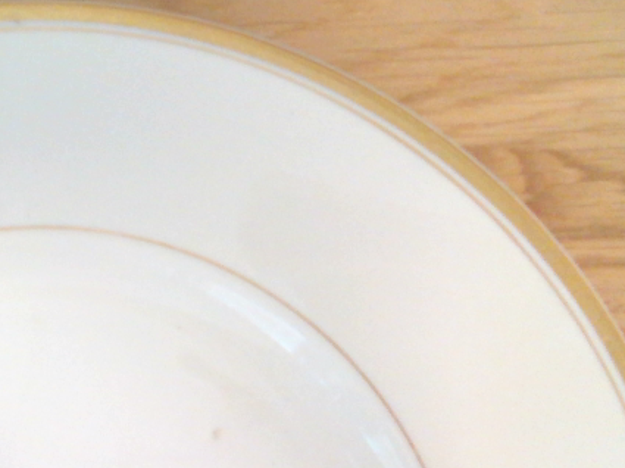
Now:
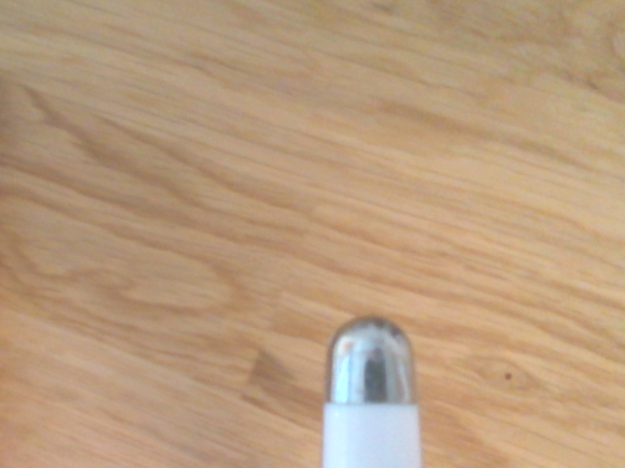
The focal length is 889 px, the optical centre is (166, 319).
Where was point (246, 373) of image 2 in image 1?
out of view
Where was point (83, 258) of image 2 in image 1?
out of view
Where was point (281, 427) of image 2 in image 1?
out of view
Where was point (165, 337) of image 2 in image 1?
out of view
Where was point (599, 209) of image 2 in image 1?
out of view
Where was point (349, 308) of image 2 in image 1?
out of view
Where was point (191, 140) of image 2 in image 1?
out of view
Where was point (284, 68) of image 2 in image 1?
out of view
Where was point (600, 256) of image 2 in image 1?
out of view
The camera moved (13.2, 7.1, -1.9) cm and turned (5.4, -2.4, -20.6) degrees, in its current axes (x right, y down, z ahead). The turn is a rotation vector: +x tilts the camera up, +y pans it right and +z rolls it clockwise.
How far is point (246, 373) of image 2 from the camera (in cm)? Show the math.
Same point in image 1: out of view, so can't triangulate
Depth by eye ≈ 20.7 cm
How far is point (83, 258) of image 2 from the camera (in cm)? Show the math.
Same point in image 1: out of view, so can't triangulate
Depth by eye ≈ 21.1 cm
